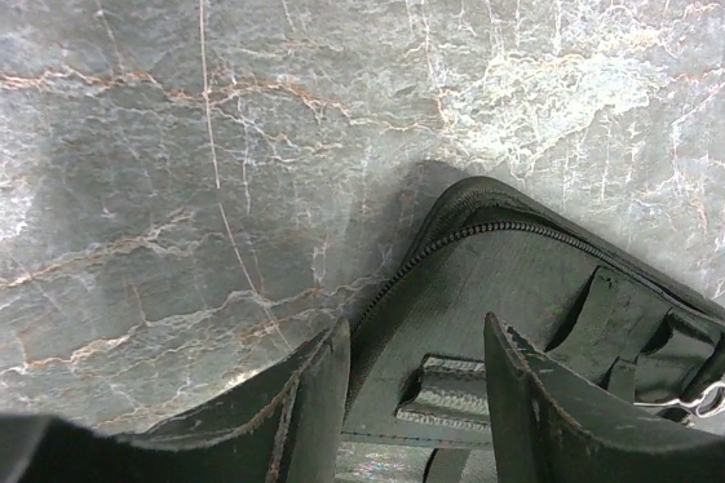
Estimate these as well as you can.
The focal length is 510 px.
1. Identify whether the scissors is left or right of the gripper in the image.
Right.
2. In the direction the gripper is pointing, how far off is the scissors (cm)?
5.8cm.
